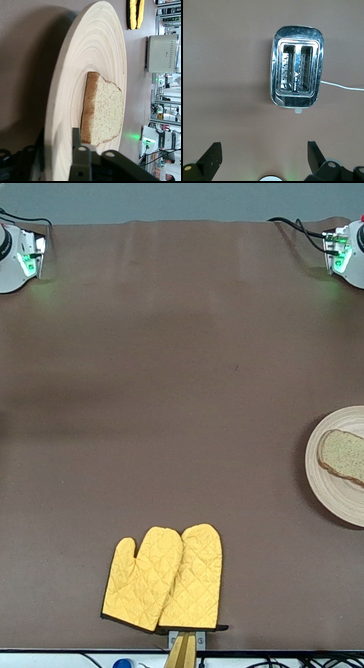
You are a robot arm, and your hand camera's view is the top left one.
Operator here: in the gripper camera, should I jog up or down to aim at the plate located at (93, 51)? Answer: Up
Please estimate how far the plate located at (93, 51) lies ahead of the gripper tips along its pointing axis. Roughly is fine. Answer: 9 cm
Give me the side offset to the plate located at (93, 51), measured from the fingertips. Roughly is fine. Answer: 4 cm to the right
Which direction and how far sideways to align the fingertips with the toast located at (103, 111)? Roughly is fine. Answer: 6 cm to the right
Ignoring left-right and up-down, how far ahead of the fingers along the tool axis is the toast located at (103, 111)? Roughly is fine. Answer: 11 cm
